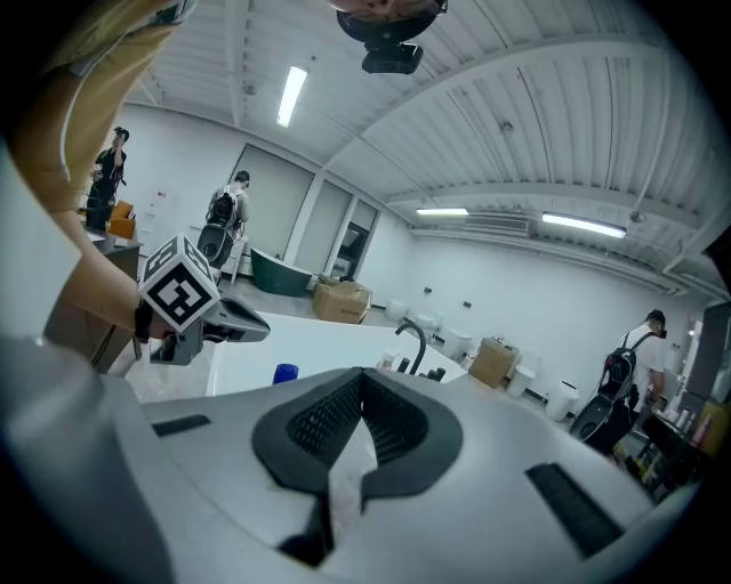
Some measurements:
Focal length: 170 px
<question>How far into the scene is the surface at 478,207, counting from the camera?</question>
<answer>2.74 meters</answer>
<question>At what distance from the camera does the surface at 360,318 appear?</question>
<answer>3.00 meters</answer>
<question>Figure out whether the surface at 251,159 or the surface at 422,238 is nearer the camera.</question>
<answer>The surface at 251,159</answer>
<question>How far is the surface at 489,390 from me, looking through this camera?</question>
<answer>2.07 meters</answer>
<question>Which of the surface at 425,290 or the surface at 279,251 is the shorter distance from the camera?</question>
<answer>The surface at 279,251</answer>
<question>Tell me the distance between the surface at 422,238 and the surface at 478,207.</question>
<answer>2.08 meters</answer>
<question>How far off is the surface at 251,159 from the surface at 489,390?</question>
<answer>5.82 meters</answer>
